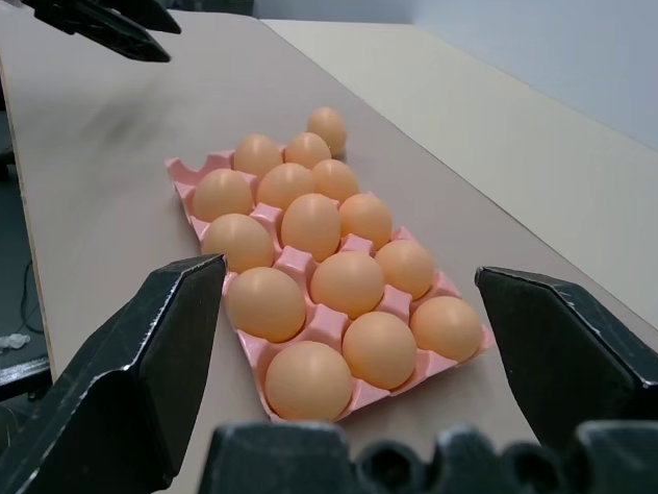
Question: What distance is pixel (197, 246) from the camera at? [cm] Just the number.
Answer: 29.8

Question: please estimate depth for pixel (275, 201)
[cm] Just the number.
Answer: 28.9

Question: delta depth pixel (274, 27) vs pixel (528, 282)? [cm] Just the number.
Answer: 68.0

